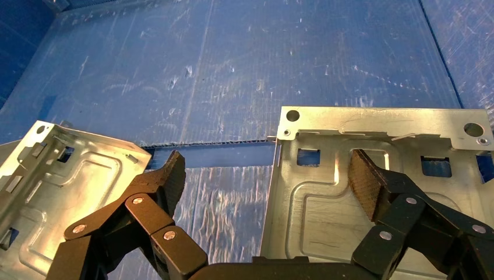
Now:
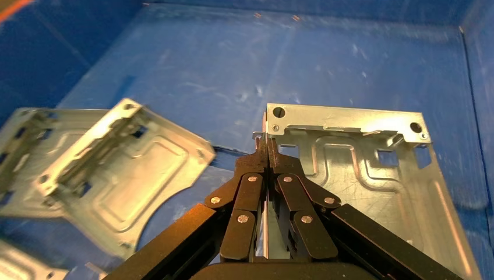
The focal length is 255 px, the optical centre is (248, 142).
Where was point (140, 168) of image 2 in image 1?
[71, 195]
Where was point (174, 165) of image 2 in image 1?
[108, 180]
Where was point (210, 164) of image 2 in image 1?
[148, 167]
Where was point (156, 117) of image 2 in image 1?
[80, 133]
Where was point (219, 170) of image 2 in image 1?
hidden
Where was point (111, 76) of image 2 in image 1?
[29, 102]
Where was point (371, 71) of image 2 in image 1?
[308, 15]
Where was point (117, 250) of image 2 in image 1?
out of view
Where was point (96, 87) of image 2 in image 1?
[15, 119]
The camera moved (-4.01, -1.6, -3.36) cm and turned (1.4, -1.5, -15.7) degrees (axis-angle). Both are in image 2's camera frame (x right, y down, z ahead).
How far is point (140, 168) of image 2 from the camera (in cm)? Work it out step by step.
Same point in image 1: (71, 195)
Lens distortion: small
With the camera's turn undone = (71, 195) rotated by (-1.4, 1.5, 15.7) degrees = (72, 152)
Disparity in x = 72 - 140 = -68 px
Pixels from centre = 72 - 248 = -176 px
Depth = (focal length * move right - pixels from centre * move ahead) / disparity = (255 * (-4.01) - (-176) * (-3.36)) / (-68) = (-1022.55 - 591.36) / (-68) = -1613.91 / (-68) = 23.7 cm
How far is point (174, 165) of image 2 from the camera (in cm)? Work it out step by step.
Same point in image 1: (108, 180)
Lens distortion: small
With the camera's turn undone = (108, 180) rotated by (-1.4, 1.5, 15.7) degrees = (110, 148)
Disparity in x = 110 - 174 = -64 px
Pixels from centre = 110 - 248 = -138 px
Depth = (focal length * move right - pixels from centre * move ahead) / disparity = (255 * (-4.01) - (-138) * (-3.36)) / (-64) = (-1022.55 - 463.68) / (-64) = -1486.23 / (-64) = 23.2 cm
